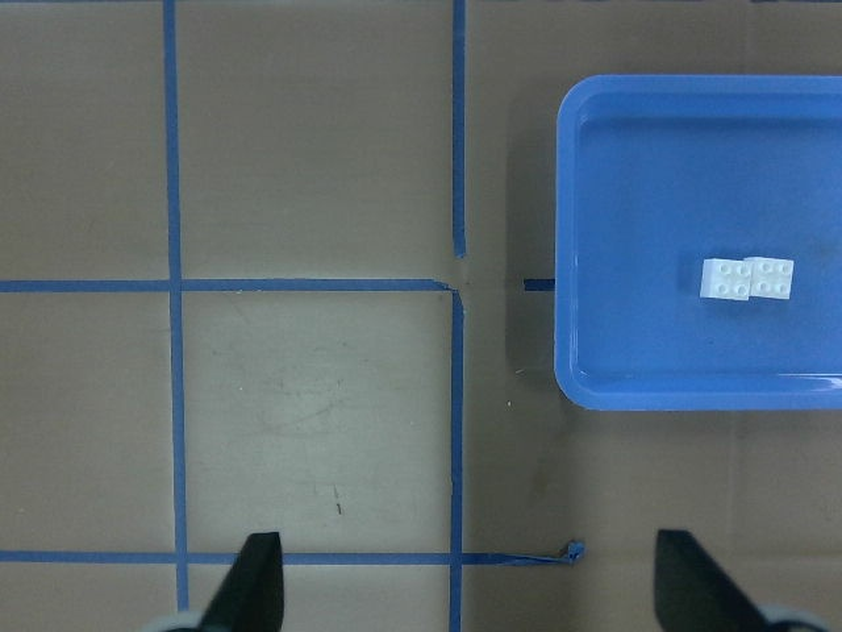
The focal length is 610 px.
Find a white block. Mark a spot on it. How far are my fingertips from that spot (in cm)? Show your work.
Where the fingertips would meet: pixel (471, 537), depth ≈ 16.0 cm
White block: pixel (726, 277), depth ≈ 49.6 cm
Ahead = object depth - fingertip depth = 49.6 - 16.0 = 33.6 cm
Right of the fingertips ≈ 23.3 cm
Down from the fingertips ≈ -9.1 cm
Total distance = √(ahead² + right² + down²) = √(33.6² + 23.3² + (-9.1)²) = 41.9 cm
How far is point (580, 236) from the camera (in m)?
0.512
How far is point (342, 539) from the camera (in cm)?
53.0
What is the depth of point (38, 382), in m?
0.521
